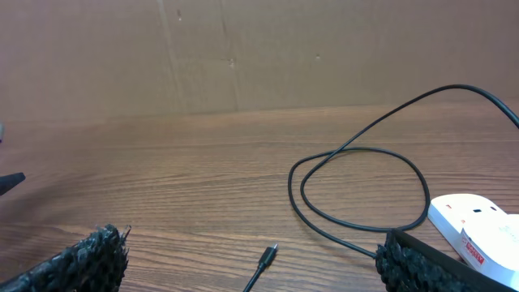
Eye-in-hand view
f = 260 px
What's the depth of the white adapter in this frame? In cm, please. Return JSON. -> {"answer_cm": 24.2}
Horizontal alignment with the white adapter requires moving which way, left or right? Return JSON. -> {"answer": "right"}
